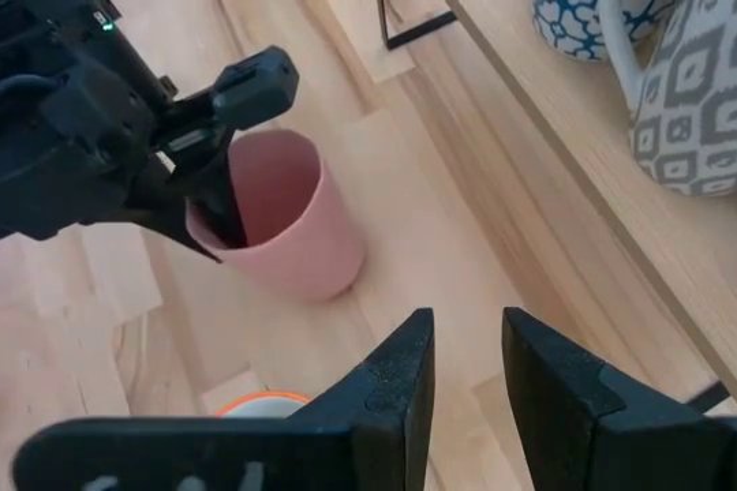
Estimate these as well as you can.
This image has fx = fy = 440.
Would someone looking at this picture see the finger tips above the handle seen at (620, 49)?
no
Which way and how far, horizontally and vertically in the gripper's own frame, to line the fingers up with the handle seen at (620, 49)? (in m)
0.069 meters to the right; 0.070 meters up
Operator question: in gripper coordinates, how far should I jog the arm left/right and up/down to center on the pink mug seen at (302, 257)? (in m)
0.087 meters to the left; 0.041 meters down
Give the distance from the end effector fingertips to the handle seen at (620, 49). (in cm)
14.5 centimeters
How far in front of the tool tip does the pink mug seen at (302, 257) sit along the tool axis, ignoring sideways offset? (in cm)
14.7 centimeters
